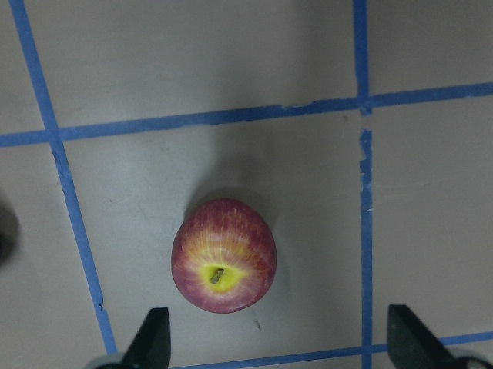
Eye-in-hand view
- the apple at (223, 256) offset from gripper (L/R): 31mm to the left.
- fingertips to the apple at (223, 256) along approach axis: 85mm.
